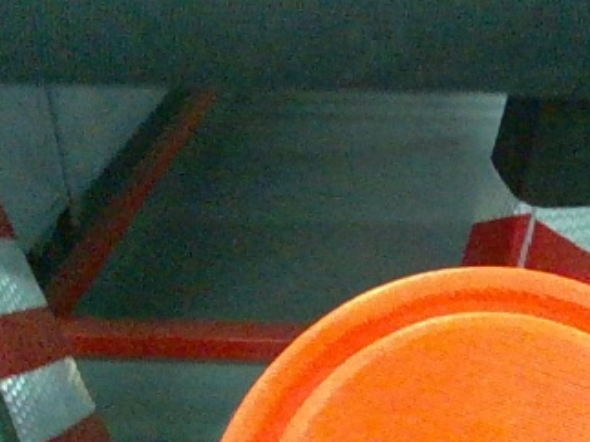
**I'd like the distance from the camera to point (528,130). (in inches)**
I'd estimate 22.4 in.

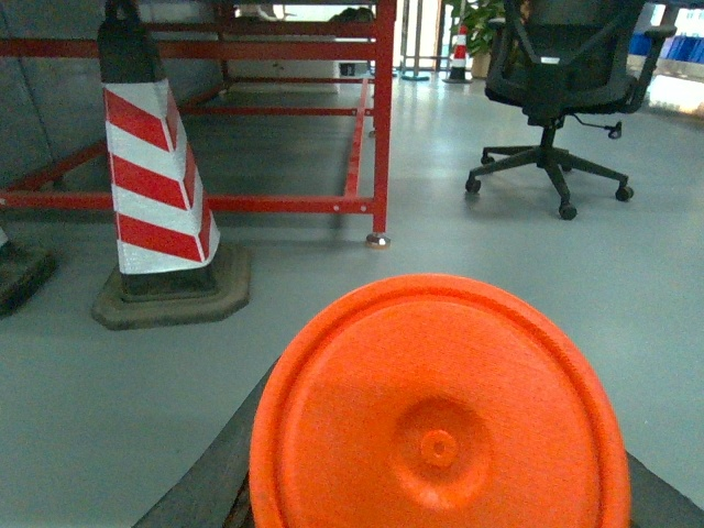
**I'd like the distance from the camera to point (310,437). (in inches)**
I'd estimate 2.5 in.

